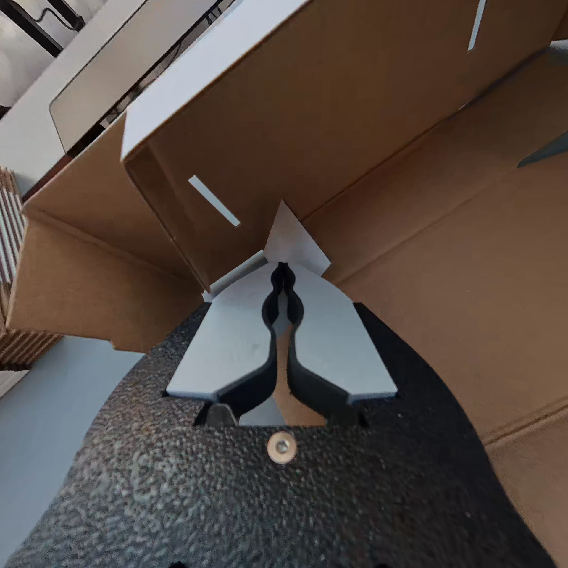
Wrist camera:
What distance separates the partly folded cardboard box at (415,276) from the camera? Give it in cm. 13.9 centimeters.
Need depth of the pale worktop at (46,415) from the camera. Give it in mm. 213 millimeters.
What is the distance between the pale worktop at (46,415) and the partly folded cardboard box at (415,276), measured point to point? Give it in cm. 32.2 centimeters.
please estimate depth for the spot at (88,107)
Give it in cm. 27.2 centimeters.
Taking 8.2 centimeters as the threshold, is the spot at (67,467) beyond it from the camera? Yes.
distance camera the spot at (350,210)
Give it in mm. 157 millimeters.
